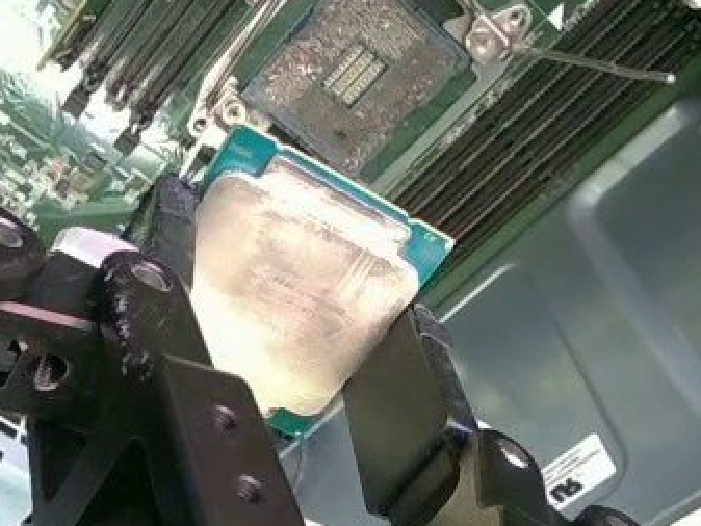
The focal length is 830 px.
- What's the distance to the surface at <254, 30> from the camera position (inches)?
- approximately 10.7 in
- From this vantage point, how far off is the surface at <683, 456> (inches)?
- approximately 8.5 in
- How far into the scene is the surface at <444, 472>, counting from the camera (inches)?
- approximately 4.8 in
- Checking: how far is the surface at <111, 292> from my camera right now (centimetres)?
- approximately 10.4 cm
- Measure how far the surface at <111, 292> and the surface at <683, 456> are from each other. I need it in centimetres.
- approximately 16.4 cm
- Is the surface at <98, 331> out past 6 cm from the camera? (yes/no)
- yes
